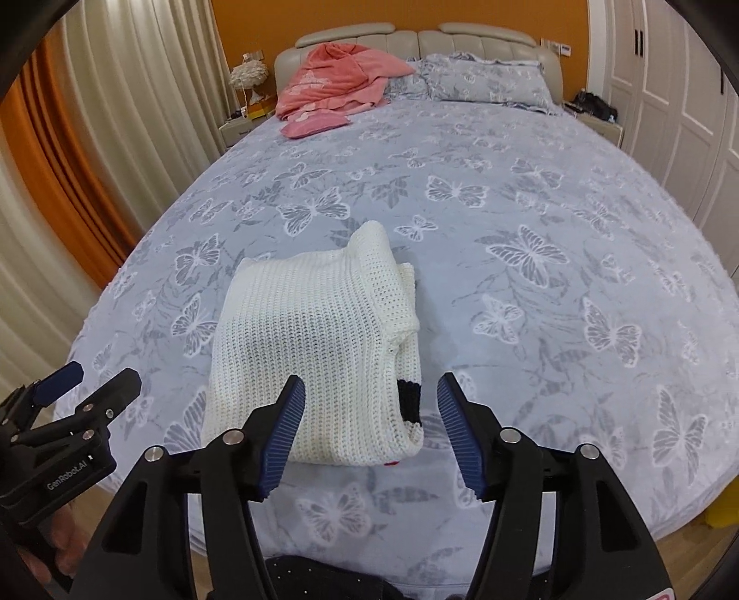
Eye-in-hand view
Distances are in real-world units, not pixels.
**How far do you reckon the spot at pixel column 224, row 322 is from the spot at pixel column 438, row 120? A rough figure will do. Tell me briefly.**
Best guess: 982 mm.

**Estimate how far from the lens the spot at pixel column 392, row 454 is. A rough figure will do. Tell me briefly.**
I'd say 209 mm.

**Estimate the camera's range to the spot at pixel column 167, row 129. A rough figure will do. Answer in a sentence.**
The spot at pixel column 167, row 129 sits about 1133 mm away.

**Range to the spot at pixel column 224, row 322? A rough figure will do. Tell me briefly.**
It's roughly 301 mm from the lens.

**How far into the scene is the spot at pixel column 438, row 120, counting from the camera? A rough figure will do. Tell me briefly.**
Maybe 851 mm.

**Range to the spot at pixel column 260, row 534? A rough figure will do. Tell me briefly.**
It's roughly 209 mm from the lens.

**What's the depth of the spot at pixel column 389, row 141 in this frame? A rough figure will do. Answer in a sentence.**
The spot at pixel column 389, row 141 sits about 750 mm away.

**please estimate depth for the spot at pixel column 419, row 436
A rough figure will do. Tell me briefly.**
About 228 mm.

